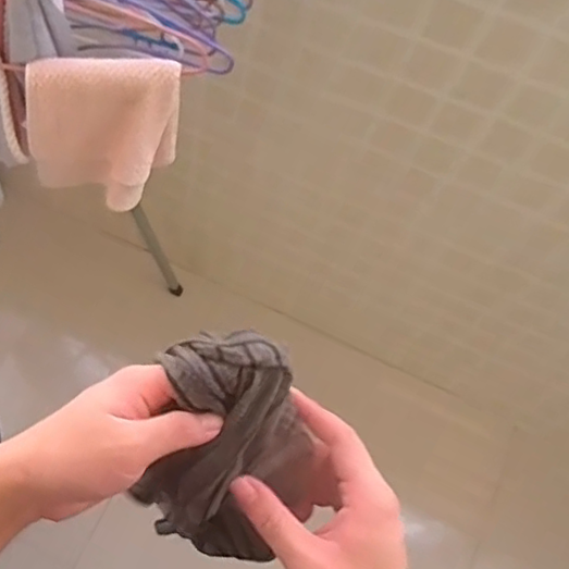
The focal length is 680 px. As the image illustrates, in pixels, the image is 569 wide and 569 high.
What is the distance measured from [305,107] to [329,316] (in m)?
0.638

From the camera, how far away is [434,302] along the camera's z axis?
1.461 m

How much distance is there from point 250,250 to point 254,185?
230mm

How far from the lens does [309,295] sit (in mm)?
1676

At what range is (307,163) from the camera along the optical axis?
1296mm

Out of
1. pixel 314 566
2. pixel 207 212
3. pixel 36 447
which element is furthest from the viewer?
pixel 207 212

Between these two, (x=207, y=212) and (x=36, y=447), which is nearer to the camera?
(x=36, y=447)

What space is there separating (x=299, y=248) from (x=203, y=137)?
34.6cm

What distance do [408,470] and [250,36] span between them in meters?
1.109

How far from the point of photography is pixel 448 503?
165.4 centimetres

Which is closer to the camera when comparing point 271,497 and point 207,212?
point 271,497

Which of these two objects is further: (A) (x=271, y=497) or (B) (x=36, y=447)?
(A) (x=271, y=497)

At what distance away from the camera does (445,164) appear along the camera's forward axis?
1.173 m

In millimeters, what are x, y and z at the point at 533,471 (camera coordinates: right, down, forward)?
(539, 430, 1626)

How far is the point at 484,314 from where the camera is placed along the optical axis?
1409mm

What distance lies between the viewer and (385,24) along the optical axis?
39.83 inches

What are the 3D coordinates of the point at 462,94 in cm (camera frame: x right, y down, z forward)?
(23.8, -26.3, 107.1)

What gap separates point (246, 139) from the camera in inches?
50.71

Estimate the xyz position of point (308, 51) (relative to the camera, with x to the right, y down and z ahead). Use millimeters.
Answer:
(23, -344, 1091)

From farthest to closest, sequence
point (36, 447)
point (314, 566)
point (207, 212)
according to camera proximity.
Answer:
point (207, 212), point (314, 566), point (36, 447)

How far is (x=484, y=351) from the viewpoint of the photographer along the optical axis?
4.860 feet

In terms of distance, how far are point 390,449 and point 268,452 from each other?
1393 millimetres

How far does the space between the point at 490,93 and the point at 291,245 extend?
1.882 ft
